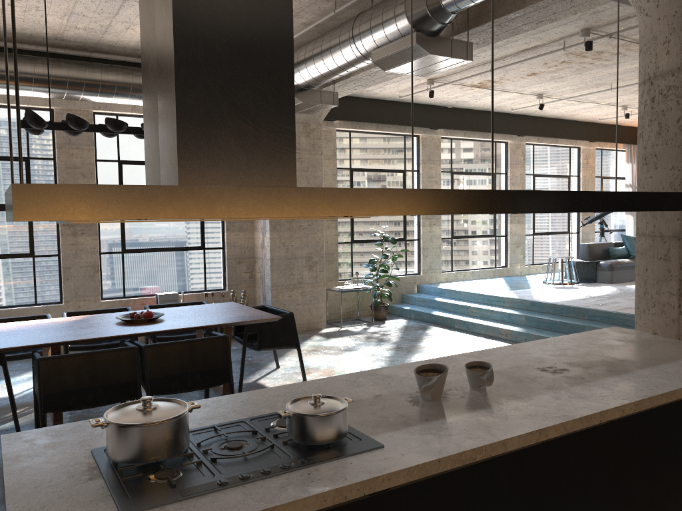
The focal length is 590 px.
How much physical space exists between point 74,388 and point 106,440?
277cm

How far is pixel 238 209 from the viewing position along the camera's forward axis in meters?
1.70

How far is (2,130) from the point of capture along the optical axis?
289 inches

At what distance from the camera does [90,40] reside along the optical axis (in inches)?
269

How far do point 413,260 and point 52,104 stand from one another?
628cm

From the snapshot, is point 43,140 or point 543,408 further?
point 43,140

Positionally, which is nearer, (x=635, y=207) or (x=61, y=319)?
(x=635, y=207)

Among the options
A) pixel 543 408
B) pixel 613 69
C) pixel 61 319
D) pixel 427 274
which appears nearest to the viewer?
pixel 543 408

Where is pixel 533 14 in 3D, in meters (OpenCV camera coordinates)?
(1.56, -1.96, 4.80)

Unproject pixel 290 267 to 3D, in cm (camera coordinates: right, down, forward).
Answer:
(-76, 17, 875)

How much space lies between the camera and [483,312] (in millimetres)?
8823

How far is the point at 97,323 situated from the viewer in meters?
5.47

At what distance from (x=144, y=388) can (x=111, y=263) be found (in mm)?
3962

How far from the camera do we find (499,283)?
35.2 ft

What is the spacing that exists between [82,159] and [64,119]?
538 millimetres

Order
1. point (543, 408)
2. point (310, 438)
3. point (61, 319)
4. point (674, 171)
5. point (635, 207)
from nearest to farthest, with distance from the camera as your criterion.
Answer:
point (310, 438) → point (543, 408) → point (635, 207) → point (674, 171) → point (61, 319)

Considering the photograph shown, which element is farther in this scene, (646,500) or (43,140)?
(43,140)

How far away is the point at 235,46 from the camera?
5.75 feet

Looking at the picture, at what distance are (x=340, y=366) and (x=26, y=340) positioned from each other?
3.24 meters

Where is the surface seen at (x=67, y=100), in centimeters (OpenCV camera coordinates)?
(-350, -199, 757)

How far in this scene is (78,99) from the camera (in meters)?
7.20

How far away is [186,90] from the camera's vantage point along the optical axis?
5.52 feet

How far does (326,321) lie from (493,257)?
171 inches
